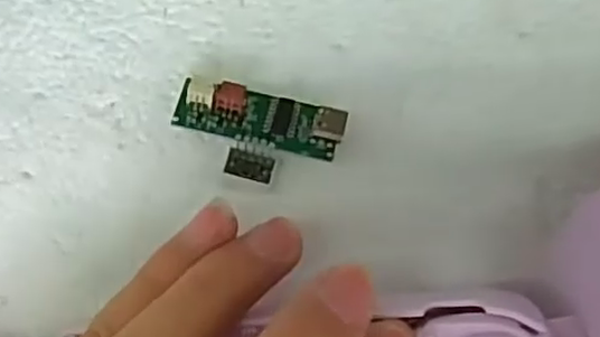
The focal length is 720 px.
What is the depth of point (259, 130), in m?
0.167
